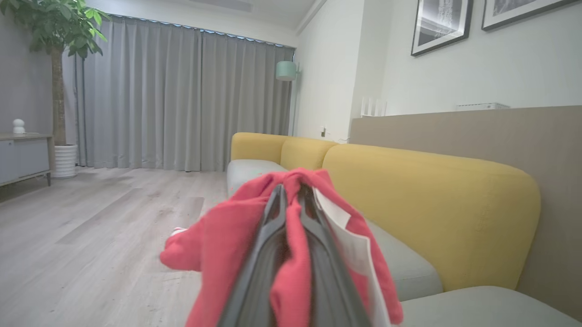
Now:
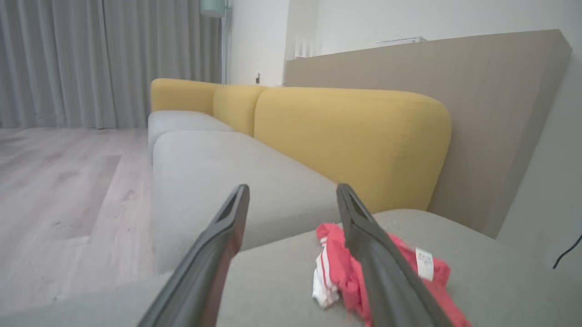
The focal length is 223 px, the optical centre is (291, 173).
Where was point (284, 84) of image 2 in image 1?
[350, 140]
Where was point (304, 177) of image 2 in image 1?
[379, 240]
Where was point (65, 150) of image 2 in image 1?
[162, 189]
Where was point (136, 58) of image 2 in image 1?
[221, 115]
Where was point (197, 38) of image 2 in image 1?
[271, 97]
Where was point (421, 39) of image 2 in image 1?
[498, 105]
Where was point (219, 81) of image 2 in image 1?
[286, 132]
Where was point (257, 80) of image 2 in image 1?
[323, 133]
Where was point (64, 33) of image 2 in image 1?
[172, 97]
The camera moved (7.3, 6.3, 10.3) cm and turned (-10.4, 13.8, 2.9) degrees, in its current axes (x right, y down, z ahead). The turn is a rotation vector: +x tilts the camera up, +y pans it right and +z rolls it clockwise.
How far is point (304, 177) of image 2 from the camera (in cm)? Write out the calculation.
Match in image 1: (379, 240)
Lens distortion: small
With the camera's turn undone = (379, 240) rotated by (10.4, -13.8, -2.9) degrees = (321, 192)
Parallax in x = 321 − 304 = 17 px
Pixels from centre = 321 − 291 = 30 px
Depth = (focal length × move right − pixels from centre × move ahead) / parallax = (223 × 7.3 − 30 × 10.3) / 17 = (1627.9 − 309) / 17 = 1318.9 / 17 = 77.6 cm
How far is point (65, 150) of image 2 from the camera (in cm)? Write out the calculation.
Match in image 1: (162, 189)
Lens distortion: too large to triangulate
Estimated depth ≈ 176.6 cm
